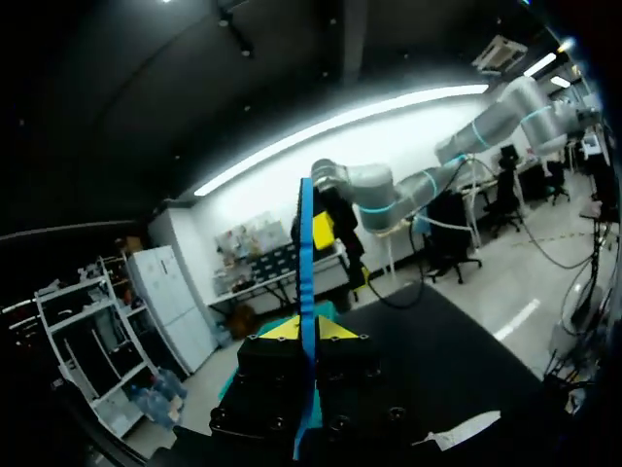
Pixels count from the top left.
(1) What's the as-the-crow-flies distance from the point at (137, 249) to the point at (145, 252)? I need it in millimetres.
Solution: 268mm
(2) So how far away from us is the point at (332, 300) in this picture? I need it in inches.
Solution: 124.7in
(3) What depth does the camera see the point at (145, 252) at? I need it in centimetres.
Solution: 223.7cm
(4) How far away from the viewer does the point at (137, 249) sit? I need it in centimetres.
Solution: 229.4cm
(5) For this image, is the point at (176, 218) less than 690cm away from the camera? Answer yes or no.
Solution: Yes
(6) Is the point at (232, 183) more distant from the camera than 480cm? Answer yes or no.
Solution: No
